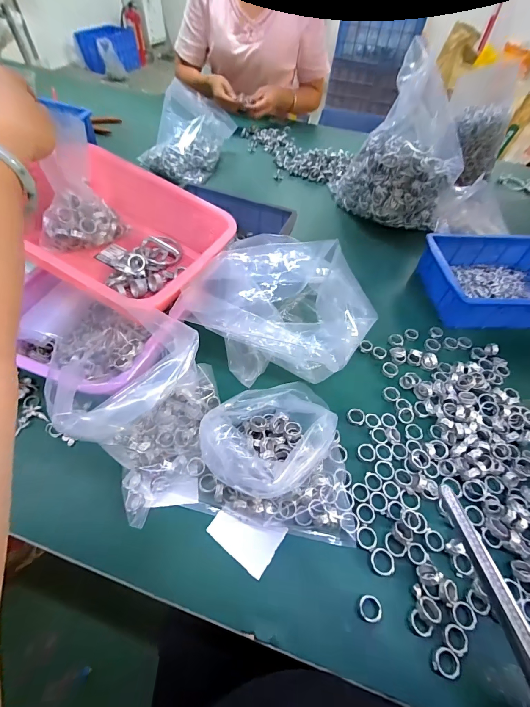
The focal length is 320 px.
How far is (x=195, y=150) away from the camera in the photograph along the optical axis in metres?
0.75

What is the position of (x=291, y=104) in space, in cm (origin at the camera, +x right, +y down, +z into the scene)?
(7.9, -74.3, 95.7)

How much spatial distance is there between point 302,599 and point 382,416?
228mm

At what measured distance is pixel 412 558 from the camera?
33.4 cm

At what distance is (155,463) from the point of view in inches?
14.25

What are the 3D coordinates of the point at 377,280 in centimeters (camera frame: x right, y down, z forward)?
(22.5, -14.4, 63.8)

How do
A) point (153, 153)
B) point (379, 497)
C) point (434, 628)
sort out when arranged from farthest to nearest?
point (153, 153) > point (379, 497) > point (434, 628)

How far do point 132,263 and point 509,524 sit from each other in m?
0.57

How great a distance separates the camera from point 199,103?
741mm

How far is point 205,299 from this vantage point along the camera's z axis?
43.0cm

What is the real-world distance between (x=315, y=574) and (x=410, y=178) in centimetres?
65.9

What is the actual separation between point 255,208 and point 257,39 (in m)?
0.63

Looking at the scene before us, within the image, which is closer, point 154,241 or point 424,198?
point 154,241

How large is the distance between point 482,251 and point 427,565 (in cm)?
54.3

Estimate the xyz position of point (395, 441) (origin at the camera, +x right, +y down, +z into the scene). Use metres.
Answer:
(0.165, 0.111, 0.406)

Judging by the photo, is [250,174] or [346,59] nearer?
[250,174]

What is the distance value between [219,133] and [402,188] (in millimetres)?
466

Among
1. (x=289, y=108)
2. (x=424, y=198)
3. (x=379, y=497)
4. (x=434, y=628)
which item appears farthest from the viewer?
(x=289, y=108)

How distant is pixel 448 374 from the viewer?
47.4 centimetres

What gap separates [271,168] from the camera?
2.696 feet

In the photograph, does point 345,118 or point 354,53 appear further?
point 345,118

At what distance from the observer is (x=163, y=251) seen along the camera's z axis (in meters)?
0.49

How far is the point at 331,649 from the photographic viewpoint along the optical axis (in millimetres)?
289
